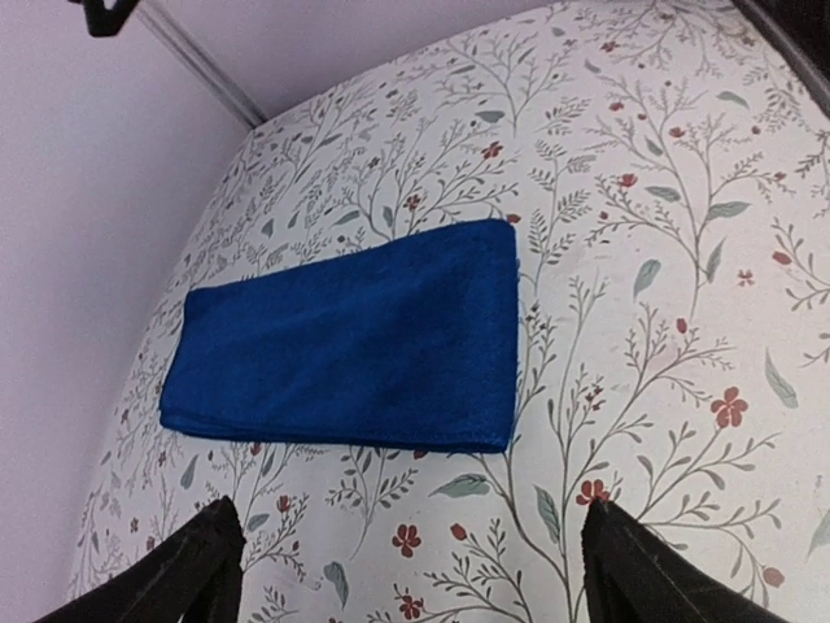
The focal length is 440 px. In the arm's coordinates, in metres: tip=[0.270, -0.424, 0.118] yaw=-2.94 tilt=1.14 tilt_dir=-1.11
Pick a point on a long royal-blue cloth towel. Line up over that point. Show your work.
Long royal-blue cloth towel: pixel (384, 344)
Where the gripper would land: (535, 548)
Error right in the picture ~ -0.076 m
Error up in the picture ~ 0.124 m
Picture right, in the arm's axes = (cos(yaw), sin(yaw)) = (cos(-2.94), sin(-2.94)) = (-0.980, -0.200)
Picture up, in the arm's axes = (-sin(yaw), cos(yaw)) = (0.200, -0.980)
Move = error right * picture right + error up * picture up = -0.076 * (-0.980, -0.200) + 0.124 * (0.200, -0.980) = (0.099, -0.106) m
New position = tip + move = (0.270, -0.424) + (0.099, -0.106) = (0.369, -0.530) m
Distance to move = sqrt(0.099**2 + (-0.106)**2) = 0.145 m
Already lined up (within 0.02 m)? 0.145 >= 0.02, so no
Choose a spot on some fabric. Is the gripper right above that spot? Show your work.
Fabric: pixel (655, 174)
Where the gripper would land: (535, 548)
Error right in the picture ~ 0.112 m
Error up in the picture ~ 0.193 m
Picture right, in the arm's axes = (cos(yaw), sin(yaw)) = (cos(-2.94), sin(-2.94)) = (-0.980, -0.200)
Picture up, in the arm's axes = (-sin(yaw), cos(yaw)) = (0.200, -0.980)
Move = error right * picture right + error up * picture up = 0.112 * (-0.980, -0.200) + 0.193 * (0.200, -0.980) = (-0.071, -0.212) m
New position = tip + move = (0.270, -0.424) + (-0.071, -0.212) = (0.199, -0.636) m
Distance to move = sqrt((-0.071)**2 + (-0.212)**2) = 0.224 m
Lined up (within 0.02 m)? 0.224 >= 0.02, so no
